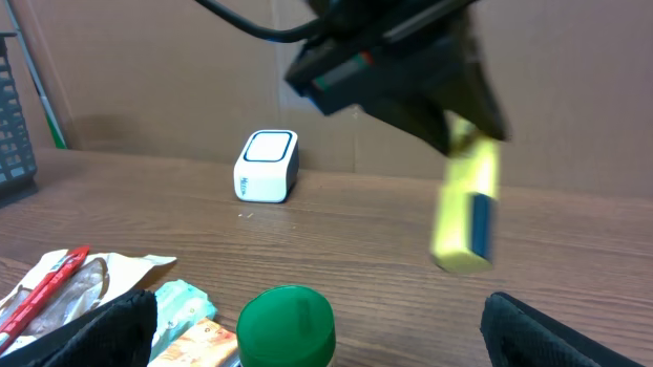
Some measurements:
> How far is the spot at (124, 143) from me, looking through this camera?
0.861 m
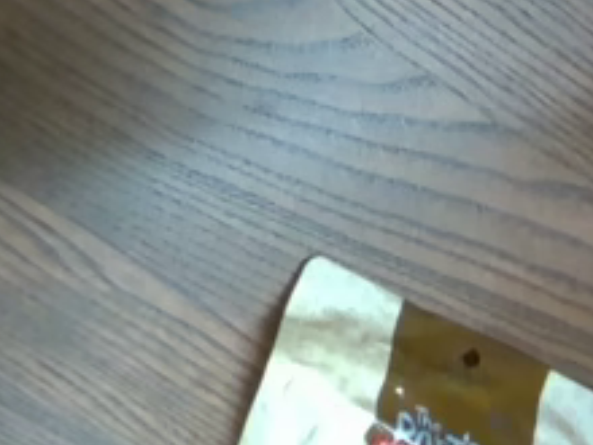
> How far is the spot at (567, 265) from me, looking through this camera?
0.381 m
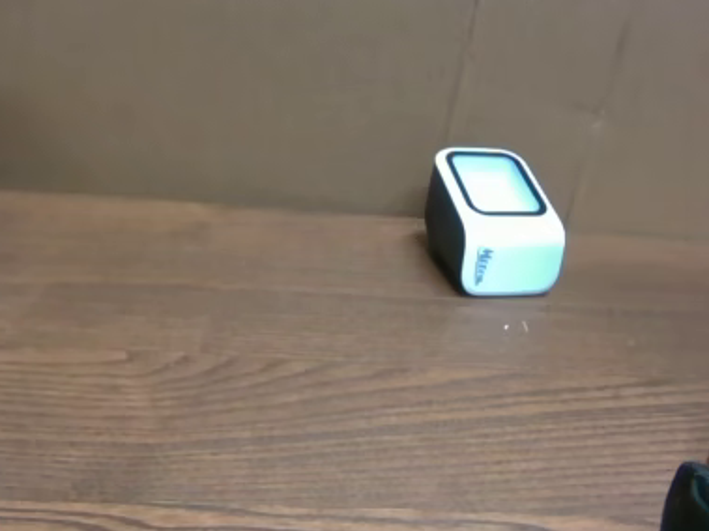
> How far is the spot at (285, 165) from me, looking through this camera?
0.617 m
